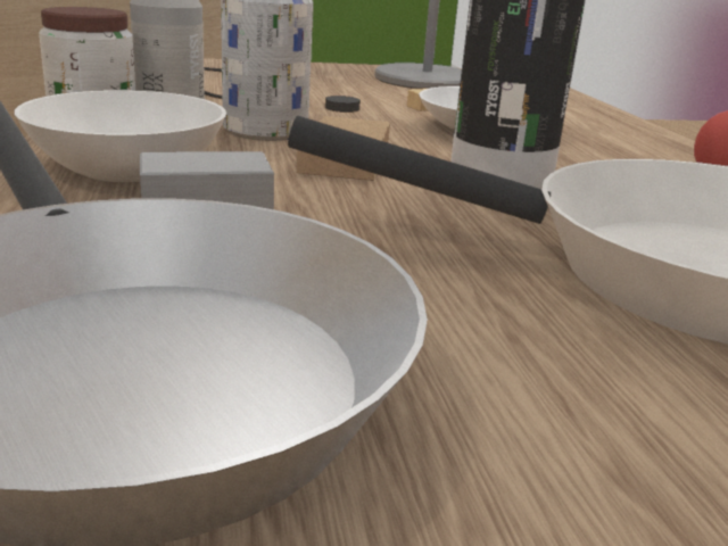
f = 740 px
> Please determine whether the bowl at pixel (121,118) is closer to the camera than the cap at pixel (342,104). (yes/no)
yes
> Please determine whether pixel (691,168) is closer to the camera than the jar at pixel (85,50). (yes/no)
yes
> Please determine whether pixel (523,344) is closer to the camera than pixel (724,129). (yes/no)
yes
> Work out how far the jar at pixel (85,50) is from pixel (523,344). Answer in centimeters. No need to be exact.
49
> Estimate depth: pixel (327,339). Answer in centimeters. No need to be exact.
36
